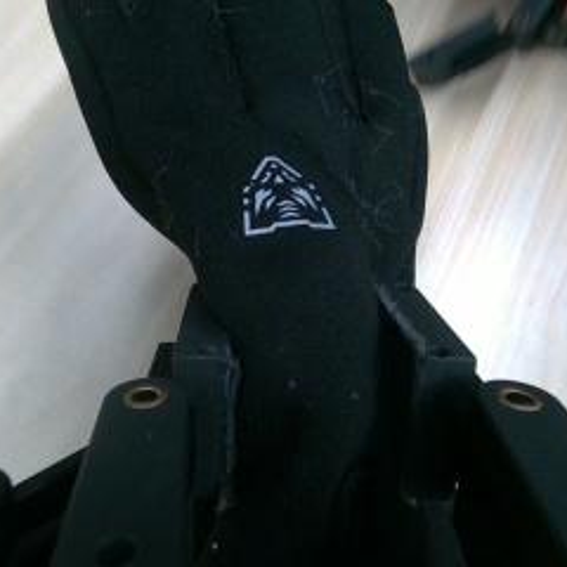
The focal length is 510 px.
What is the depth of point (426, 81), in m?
0.24
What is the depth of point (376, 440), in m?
0.09
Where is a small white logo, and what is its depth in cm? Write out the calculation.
Position in the image: (284, 206)
Opposite edges: (244, 197), (314, 191)
Size in the image = sqrt((314 - 244)^2 + (197 - 191)^2) = 70 px
True size: about 1.2 cm
Depth = focal length * true size / size in the image = 510 * 1.2 / 70 = 8.7 cm
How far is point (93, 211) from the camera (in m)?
0.21
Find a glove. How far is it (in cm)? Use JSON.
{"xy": [249, 102], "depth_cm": 9.6}
